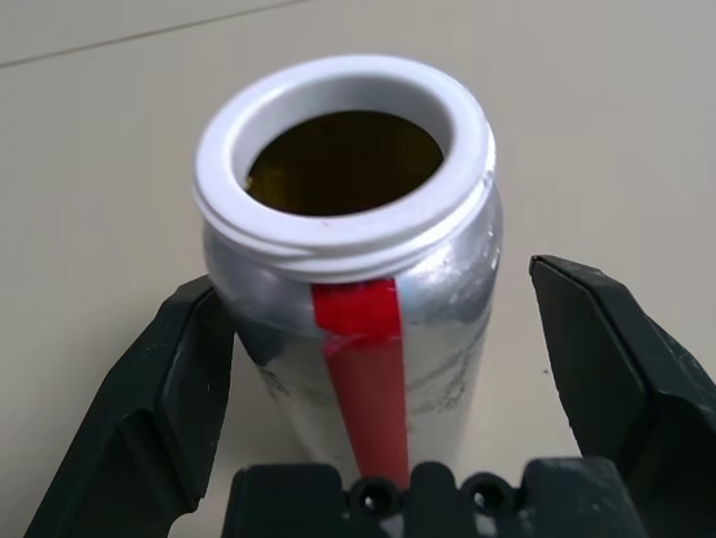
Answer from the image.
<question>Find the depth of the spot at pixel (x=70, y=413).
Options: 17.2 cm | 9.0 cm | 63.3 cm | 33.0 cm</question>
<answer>17.2 cm</answer>
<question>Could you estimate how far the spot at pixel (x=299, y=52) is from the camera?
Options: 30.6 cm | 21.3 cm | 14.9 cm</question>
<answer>30.6 cm</answer>
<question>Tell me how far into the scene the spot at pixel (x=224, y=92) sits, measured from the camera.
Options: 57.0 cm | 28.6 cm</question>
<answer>28.6 cm</answer>
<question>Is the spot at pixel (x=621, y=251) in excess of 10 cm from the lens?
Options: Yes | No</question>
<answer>Yes</answer>
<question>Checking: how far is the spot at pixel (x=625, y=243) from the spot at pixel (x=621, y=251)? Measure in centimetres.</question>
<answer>0.4 cm</answer>
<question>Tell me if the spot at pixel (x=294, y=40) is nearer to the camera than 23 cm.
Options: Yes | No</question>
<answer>No</answer>
